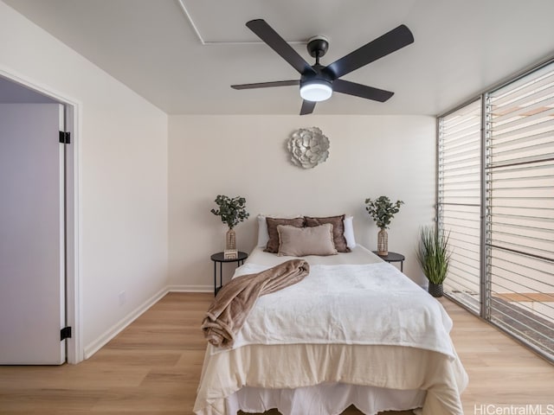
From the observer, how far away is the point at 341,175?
3.72m

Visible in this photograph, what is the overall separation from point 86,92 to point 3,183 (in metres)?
0.96

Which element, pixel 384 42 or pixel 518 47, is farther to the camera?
pixel 518 47

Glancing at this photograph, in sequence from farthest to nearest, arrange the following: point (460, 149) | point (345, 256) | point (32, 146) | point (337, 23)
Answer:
point (460, 149), point (345, 256), point (32, 146), point (337, 23)

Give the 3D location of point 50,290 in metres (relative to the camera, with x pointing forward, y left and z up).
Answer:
(2.09, 1.79, -0.66)

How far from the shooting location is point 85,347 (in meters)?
2.23

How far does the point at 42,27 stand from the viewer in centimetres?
184

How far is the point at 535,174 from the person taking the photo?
3410 mm

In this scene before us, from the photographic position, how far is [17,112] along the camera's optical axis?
205 cm

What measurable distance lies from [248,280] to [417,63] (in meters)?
2.30

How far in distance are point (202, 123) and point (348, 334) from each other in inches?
128

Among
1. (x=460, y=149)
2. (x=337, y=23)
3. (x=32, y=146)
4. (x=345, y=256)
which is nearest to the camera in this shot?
(x=337, y=23)

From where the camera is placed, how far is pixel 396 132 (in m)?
3.71

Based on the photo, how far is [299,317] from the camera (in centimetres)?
158

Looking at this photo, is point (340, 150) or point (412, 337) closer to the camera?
point (412, 337)

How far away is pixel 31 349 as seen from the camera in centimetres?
210

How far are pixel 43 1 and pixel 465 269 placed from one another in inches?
184

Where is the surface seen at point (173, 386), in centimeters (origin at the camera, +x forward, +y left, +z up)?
(190, 75, -129)

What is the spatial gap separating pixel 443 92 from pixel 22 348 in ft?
15.1

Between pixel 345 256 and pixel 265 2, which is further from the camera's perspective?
pixel 345 256

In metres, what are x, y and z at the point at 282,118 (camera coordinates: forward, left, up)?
(3.70, -0.08, 1.24)

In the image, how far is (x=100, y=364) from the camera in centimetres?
214

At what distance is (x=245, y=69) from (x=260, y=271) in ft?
5.88
